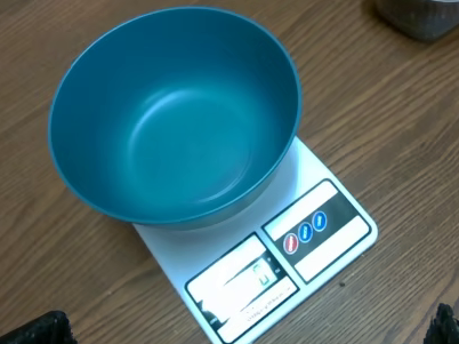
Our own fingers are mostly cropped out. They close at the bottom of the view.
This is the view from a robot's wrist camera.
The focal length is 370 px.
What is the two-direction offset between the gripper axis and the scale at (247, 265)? left by 0.006 m / down by 0.094 m
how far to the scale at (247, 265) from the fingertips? about 0.186 m
